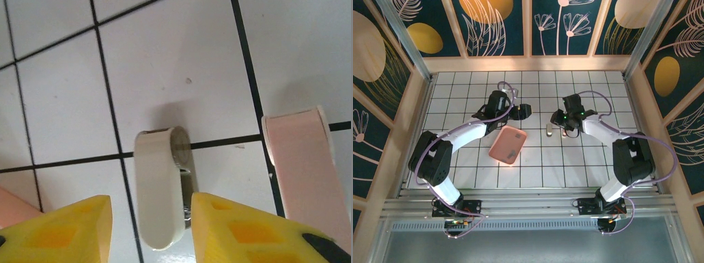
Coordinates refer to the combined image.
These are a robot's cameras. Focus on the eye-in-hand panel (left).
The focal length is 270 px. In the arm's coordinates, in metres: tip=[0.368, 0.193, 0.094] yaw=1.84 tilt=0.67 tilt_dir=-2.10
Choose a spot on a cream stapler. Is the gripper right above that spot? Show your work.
Cream stapler: at (158, 171)
Spot straight below the gripper: (216, 163)
Gap right in the picture ≈ -0.023 m
Gap up in the picture ≈ 0.000 m
Picture right, in the arm's axes = (cos(yaw), sin(yaw)) = (cos(1.84), sin(1.84)) = (-0.266, 0.964)
Picture up, in the arm's axes = (-sin(yaw), cos(yaw)) = (-0.964, -0.266)
Move = gap right × picture right + gap up × picture up = -0.023 × (-0.266, 0.964) + 0.000 × (-0.964, -0.266) = (0.006, -0.022) m
Goal = tip + move = (0.368, 0.193) + (0.006, -0.022) = (0.374, 0.171) m
Length of the move = √(0.006² + (-0.022)²) = 0.023 m
Lined up (within 0.02 m)? 0.023 ≥ 0.02, so no
